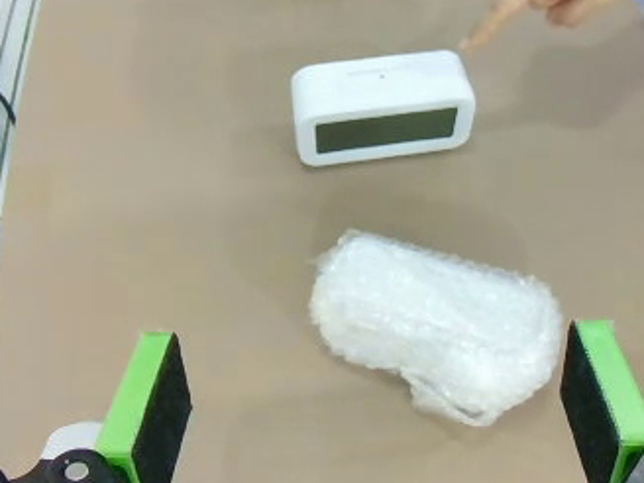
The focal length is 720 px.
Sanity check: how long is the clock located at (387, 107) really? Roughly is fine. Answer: Around 13 centimetres long.
